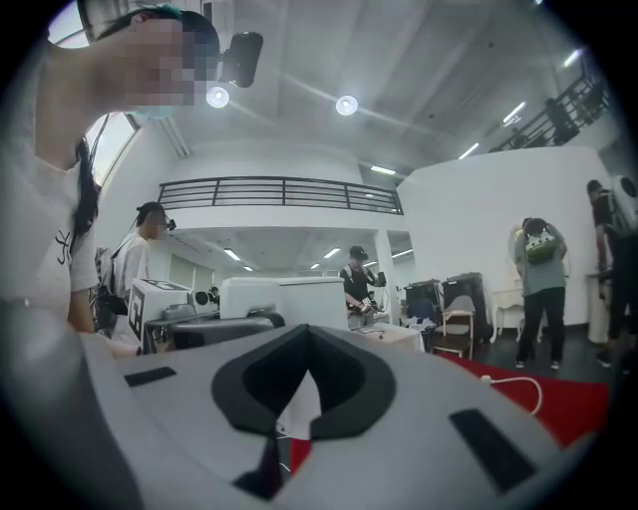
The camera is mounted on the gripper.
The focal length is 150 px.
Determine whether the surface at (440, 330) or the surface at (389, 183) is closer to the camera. The surface at (440, 330)
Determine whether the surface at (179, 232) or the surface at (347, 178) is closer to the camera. The surface at (179, 232)
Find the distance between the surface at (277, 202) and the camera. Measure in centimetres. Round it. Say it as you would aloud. Two hundred eighty-nine centimetres
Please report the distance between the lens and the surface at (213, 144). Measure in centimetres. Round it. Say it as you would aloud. Two hundred eighty-six centimetres
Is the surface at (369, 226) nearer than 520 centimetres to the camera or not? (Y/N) Y
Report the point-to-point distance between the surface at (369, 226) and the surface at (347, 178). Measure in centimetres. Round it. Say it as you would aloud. One hundred thirty-three centimetres
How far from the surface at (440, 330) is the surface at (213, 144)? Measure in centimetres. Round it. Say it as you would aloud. Five hundred fifty-six centimetres
